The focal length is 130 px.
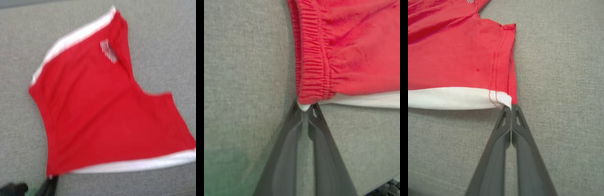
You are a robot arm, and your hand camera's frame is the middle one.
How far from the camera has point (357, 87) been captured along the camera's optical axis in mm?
114

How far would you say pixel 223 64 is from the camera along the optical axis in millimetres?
82

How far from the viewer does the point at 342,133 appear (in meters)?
0.11

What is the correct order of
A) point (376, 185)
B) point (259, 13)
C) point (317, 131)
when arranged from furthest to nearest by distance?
point (376, 185) > point (259, 13) > point (317, 131)

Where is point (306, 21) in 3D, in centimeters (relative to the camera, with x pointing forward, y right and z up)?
(10.1, 0.4, 6.0)

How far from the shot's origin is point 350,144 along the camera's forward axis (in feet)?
0.37

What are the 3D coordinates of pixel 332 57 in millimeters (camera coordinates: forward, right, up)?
(110, 26, 34)

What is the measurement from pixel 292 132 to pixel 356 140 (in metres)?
0.07

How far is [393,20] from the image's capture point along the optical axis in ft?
0.59

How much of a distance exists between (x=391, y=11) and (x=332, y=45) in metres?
0.15

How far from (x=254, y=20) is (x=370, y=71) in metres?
0.11

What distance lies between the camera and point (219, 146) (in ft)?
0.25

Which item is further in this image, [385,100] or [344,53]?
[385,100]

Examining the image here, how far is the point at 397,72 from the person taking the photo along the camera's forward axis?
14.7cm

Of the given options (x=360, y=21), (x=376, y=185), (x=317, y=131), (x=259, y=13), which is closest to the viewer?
(x=317, y=131)

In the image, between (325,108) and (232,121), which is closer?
(232,121)

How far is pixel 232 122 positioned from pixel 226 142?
0.040 ft

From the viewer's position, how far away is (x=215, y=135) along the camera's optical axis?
0.08 metres

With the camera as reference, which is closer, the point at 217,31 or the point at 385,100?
the point at 217,31

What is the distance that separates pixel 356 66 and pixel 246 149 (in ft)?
0.37

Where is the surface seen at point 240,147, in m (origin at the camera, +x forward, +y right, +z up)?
(0.080, -0.037, -0.030)

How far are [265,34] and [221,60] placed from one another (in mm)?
37

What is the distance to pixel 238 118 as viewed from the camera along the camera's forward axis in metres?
0.08
